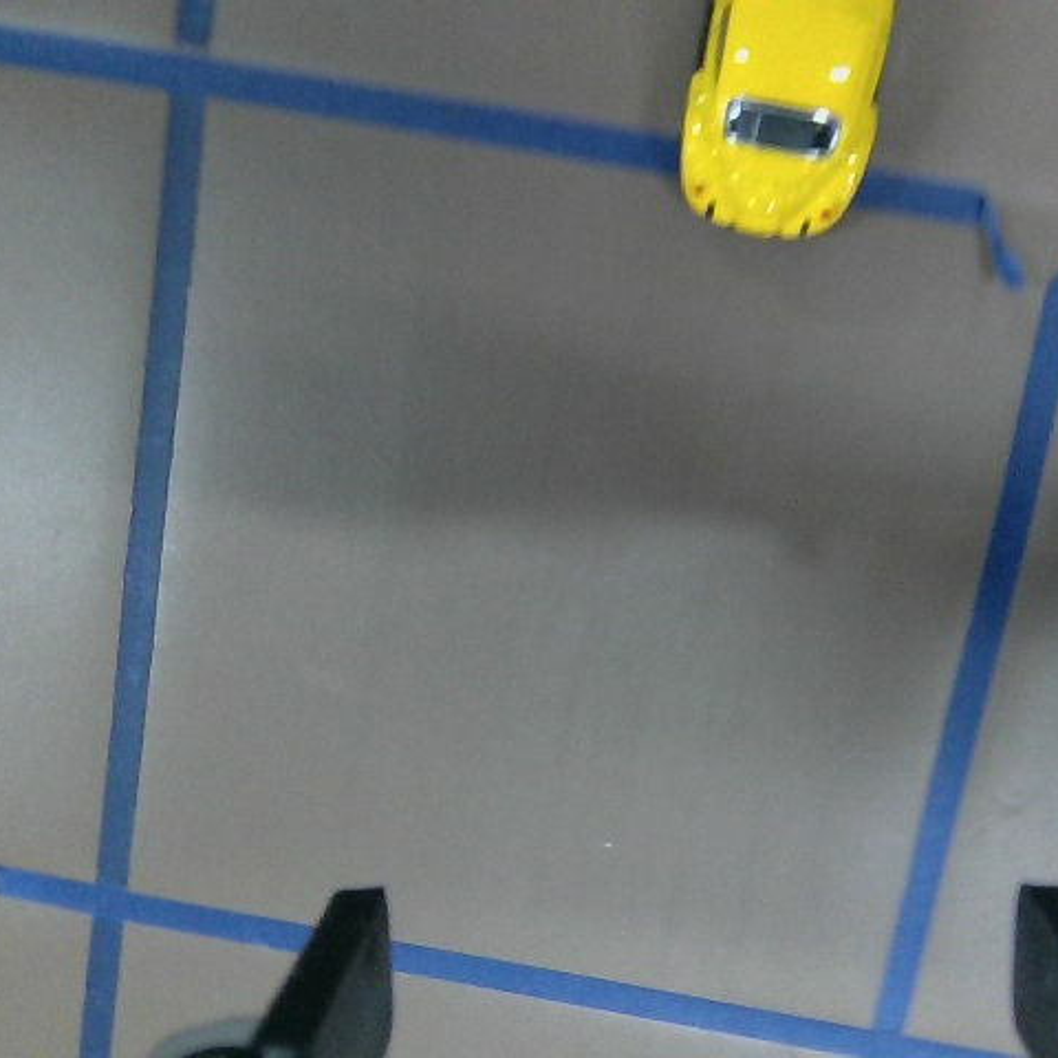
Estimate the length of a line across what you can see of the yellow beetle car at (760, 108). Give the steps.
Actual span ≈ 4.7 cm
Edge pixels: (688, 97), (875, 126)
Apparent span = √((875 - 688)² + (126 - 97)²) = 189 px
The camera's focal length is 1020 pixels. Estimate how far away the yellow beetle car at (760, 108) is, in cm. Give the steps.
Distance from the camera = focal length × actual span / apparent span = 1020 × 4.7 / 189 = 25.4 cm
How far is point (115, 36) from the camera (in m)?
0.27
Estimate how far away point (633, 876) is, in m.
0.31
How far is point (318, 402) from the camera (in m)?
0.29
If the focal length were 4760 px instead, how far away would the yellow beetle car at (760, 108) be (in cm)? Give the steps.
Distance from the camera = focal length × actual span / apparent span = 4760 × 4.7 / 189 = 118.4 cm
